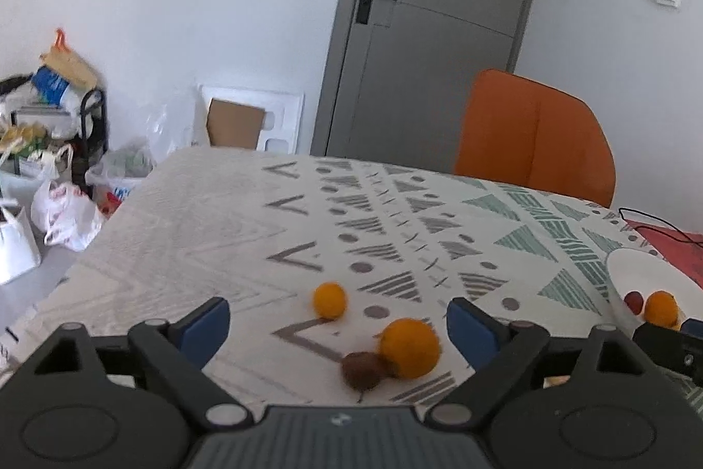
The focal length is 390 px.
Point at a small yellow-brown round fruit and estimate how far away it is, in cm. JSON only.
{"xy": [330, 296], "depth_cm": 24.9}
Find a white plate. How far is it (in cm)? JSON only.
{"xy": [634, 270], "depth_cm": 34.6}
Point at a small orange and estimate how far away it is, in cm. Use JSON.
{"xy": [410, 347], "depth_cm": 20.9}
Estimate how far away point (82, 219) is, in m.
1.150
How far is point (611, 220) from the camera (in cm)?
51.9
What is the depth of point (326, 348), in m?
0.228
